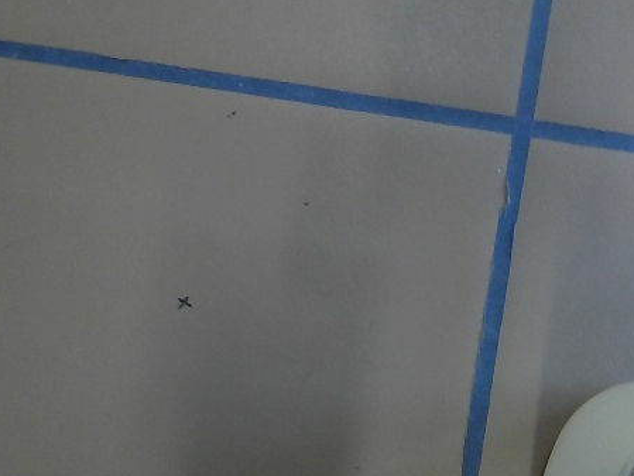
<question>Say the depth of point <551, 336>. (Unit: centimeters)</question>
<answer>34.0 cm.</answer>
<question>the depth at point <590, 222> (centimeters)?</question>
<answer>The depth is 34.4 cm.</answer>
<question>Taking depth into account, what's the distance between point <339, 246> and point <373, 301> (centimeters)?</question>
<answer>About 3.5 cm.</answer>
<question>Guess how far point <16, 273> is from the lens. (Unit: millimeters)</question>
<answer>About 376 mm.</answer>
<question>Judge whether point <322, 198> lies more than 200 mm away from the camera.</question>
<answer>Yes</answer>
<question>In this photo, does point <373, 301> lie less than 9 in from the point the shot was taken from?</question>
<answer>No</answer>
